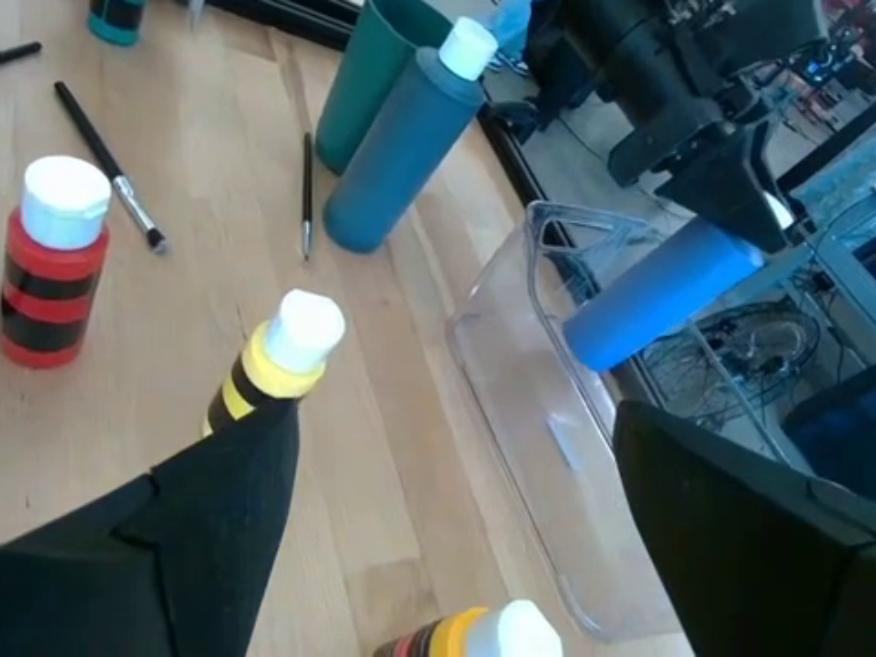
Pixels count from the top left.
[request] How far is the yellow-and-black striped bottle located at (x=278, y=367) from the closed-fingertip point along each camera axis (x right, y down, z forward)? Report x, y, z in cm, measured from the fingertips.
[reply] (-6.2, -0.1, 12.6)
